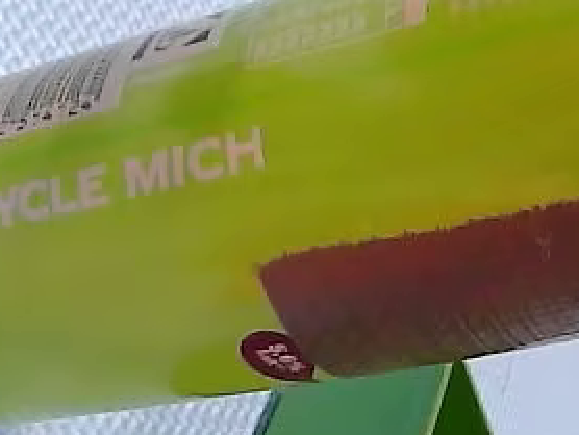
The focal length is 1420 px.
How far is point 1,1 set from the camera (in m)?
0.262

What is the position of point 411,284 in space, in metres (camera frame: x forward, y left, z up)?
(0.177, -0.016, -0.008)

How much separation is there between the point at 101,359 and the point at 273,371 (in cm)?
2.6

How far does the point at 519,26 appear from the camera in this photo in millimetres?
167

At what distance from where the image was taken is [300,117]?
0.179 m

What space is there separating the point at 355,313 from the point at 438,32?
3.8 centimetres

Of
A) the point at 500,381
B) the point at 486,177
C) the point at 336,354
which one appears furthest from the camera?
the point at 500,381

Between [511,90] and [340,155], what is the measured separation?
0.078 ft

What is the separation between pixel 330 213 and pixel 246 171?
0.041ft

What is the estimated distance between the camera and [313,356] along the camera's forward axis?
19.1cm

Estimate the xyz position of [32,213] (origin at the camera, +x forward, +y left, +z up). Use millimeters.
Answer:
(197, 36, 1)

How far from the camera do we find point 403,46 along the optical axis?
0.573ft

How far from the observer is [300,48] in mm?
183

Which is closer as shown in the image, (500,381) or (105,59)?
(105,59)

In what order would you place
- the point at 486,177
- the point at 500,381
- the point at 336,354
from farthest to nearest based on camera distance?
the point at 500,381 → the point at 336,354 → the point at 486,177

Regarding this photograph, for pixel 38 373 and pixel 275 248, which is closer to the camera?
pixel 275 248

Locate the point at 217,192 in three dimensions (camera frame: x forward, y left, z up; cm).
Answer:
(18.4, 0.9, 0.3)

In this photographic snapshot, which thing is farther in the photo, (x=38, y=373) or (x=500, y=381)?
(x=500, y=381)

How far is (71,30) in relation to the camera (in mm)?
282

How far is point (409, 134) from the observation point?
0.564 ft

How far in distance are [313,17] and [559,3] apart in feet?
0.119

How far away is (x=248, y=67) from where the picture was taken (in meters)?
0.186

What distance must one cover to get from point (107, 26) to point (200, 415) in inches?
3.36
